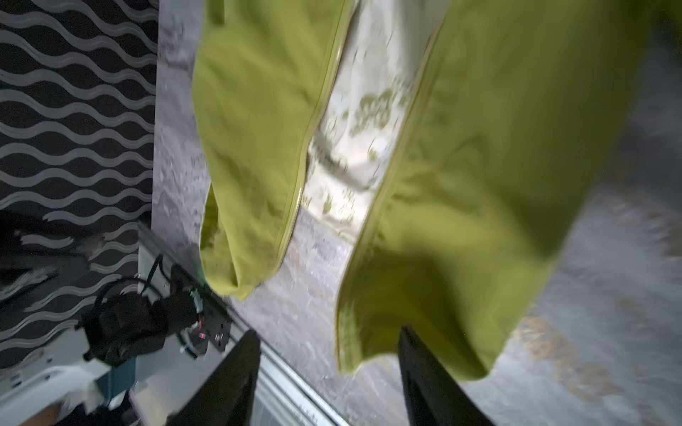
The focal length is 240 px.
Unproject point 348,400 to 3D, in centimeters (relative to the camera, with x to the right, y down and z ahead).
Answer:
(2.2, 21.2, 27.9)

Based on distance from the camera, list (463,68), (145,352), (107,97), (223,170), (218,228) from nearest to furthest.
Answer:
(463,68) < (223,170) < (218,228) < (145,352) < (107,97)

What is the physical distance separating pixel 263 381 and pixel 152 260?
0.398m

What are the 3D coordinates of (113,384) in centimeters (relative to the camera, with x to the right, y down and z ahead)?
(-58.9, 45.5, 65.1)

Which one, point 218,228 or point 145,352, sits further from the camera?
point 145,352

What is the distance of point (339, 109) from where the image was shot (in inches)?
9.97

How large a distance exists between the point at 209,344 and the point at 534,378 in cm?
47.9

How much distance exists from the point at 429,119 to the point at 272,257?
229mm

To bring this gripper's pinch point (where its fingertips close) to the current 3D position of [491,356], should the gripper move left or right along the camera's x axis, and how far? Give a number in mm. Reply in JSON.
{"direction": "right", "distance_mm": 113}

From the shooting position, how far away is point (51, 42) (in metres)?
0.414

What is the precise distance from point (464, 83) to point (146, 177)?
688 millimetres

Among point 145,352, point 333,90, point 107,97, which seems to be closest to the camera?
point 333,90

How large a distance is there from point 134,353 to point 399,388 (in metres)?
0.371

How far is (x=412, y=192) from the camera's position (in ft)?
0.612

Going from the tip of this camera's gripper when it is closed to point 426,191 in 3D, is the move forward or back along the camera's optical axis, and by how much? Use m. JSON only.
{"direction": "forward", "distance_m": 0.086}

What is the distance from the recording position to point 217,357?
17.11 inches

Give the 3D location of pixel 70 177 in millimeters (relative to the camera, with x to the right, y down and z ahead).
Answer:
(-523, -58, 481)

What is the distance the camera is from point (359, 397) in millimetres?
269

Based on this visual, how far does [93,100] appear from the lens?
1.559 feet

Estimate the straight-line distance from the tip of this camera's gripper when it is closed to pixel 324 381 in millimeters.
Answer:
254

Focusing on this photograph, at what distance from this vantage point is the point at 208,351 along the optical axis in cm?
45.0

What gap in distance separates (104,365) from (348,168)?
0.416 meters

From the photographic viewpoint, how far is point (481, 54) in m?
0.152

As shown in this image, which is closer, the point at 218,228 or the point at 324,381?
the point at 324,381

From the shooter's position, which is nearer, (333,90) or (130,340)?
(333,90)

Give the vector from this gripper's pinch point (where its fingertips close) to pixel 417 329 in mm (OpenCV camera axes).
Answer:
(62, 28, 69)

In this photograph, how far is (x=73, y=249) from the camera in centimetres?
22.8
